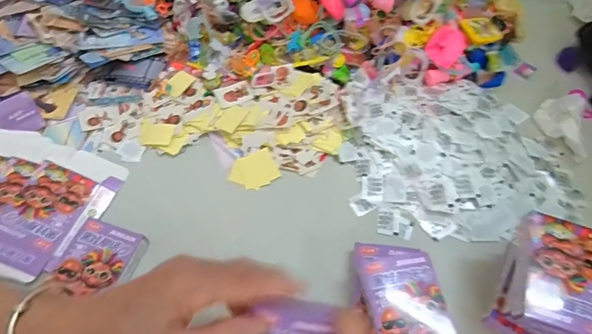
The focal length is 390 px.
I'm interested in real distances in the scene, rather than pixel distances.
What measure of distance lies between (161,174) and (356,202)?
0.230 m

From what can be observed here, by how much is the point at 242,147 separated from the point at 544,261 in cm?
32.2

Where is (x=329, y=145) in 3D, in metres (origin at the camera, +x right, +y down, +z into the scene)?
(0.041, -0.026, 0.472)

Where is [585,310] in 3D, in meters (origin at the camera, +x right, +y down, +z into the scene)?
(0.217, 0.108, 0.291)

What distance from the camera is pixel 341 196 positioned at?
44.6 cm

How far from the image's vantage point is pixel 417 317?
0.330 metres

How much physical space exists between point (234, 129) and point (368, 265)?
229mm

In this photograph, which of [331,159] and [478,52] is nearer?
[331,159]

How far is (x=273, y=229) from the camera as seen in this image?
16.94 inches

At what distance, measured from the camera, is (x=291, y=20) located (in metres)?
0.554

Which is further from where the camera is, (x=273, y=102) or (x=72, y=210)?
(x=273, y=102)

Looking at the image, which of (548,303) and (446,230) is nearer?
(548,303)

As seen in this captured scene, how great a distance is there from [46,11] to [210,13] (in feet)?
0.748

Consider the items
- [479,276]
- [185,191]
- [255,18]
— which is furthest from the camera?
[255,18]

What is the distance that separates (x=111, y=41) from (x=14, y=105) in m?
0.144

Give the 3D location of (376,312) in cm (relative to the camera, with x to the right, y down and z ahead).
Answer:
(6.9, 12.5, 33.3)

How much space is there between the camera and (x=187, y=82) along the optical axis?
0.514 metres

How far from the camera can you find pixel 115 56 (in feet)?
1.682

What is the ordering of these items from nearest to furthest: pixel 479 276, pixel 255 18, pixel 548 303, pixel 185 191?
pixel 548 303 → pixel 479 276 → pixel 185 191 → pixel 255 18

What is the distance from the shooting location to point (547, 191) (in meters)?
0.444

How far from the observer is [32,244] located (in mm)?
396

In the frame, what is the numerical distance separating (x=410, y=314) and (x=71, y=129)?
0.442 m

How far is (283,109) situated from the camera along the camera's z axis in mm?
479
